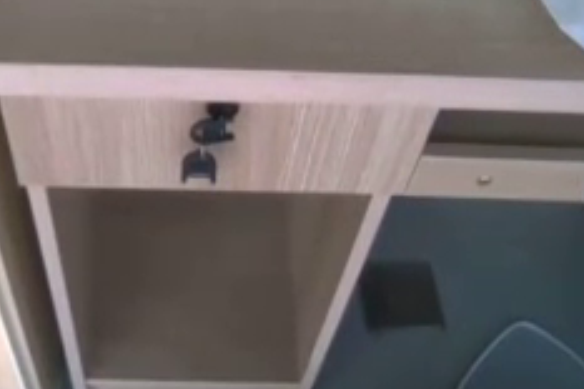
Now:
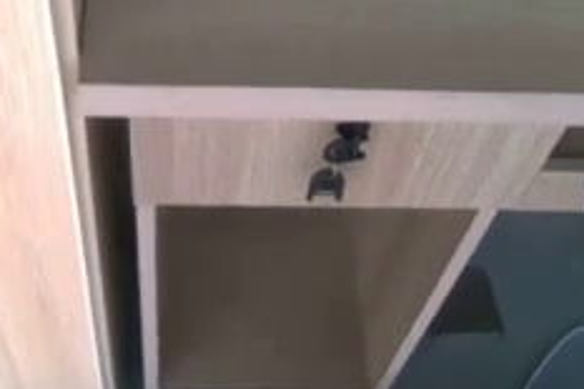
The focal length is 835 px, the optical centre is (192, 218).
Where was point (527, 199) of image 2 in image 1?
[415, 184]
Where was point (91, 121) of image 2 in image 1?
out of view
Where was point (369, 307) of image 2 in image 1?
[297, 297]
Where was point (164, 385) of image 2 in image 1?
[90, 373]
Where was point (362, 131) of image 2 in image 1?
[229, 112]
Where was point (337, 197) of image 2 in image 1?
[212, 179]
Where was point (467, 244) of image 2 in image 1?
[366, 231]
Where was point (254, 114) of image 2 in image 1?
[114, 93]
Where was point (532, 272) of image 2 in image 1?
[473, 265]
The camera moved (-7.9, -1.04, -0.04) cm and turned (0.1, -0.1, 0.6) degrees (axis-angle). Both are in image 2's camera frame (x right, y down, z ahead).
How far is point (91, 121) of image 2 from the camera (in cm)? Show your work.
Match in image 1: out of view, so can't triangulate
Depth ≈ 49.9 cm
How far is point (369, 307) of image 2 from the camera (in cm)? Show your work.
Match in image 1: (297, 297)
Lens distortion: small
With the camera's turn undone = (297, 297) rotated by (-0.1, 0.1, -0.6) degrees = (299, 297)
Shift in x = 299 - 369 = -70 px
Pixels from centre = 299 - 192 = 107 px
Depth = (focal length * move right - pixels from centre * move ahead) / shift = (835 * (-7.9) - 107 * (-0.04)) / (-70) = (-6596.5 - (-4.28)) / (-70) = -6592.22 / (-70) = 94.2 cm
